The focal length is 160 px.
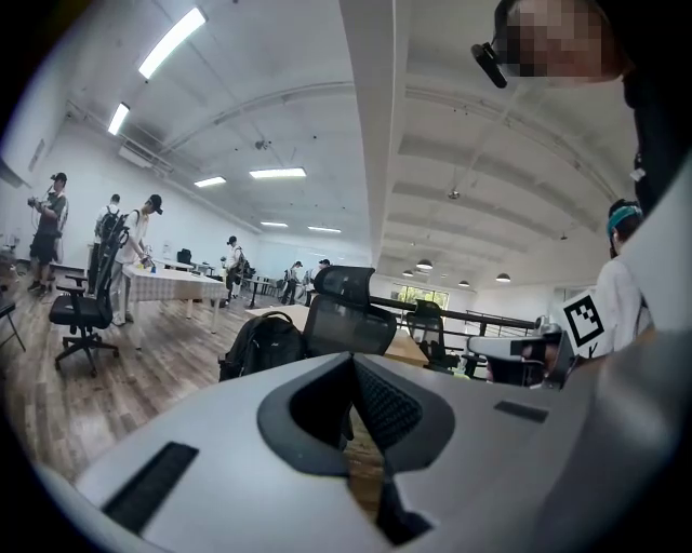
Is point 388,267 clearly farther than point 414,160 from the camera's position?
Yes

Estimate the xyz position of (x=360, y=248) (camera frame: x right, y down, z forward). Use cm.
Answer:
(38.2, -106.5, 678.2)

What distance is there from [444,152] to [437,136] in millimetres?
412

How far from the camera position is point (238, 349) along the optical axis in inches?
24.09

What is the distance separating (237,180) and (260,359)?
239.46 inches

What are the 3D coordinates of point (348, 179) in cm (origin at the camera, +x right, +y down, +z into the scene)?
(-7.7, -256.0, 404.5)

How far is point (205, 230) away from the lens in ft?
15.048

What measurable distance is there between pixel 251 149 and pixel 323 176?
198.2 cm

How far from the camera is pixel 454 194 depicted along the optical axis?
96.15 inches

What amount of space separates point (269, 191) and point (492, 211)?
7091 millimetres

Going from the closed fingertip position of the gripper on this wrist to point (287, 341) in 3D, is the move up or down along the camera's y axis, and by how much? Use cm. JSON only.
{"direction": "down", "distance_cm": 26.7}

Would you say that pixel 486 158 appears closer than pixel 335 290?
No

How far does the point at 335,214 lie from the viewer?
6400 millimetres

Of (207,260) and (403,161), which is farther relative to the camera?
(207,260)

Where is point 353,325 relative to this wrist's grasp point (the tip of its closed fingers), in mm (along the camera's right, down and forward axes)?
(-1, 180, 605)

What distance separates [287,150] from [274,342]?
4.141m

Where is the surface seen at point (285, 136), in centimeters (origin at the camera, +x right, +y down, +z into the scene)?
(-135.7, -285.7, 264.4)

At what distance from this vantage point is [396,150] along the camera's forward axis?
252.1 cm

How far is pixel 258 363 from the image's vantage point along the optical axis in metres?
0.581

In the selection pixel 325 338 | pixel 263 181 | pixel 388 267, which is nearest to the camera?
pixel 325 338

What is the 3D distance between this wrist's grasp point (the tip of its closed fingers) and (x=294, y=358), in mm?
662

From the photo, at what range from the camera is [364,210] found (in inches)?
219.05

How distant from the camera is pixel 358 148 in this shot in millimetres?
2888

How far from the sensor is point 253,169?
3.764 meters

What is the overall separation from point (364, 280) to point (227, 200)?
6.861 meters

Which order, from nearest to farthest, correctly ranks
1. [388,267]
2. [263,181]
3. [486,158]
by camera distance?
[486,158] < [263,181] < [388,267]

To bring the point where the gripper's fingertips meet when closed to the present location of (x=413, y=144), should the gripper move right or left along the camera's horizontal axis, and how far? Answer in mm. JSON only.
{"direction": "right", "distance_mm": 1115}
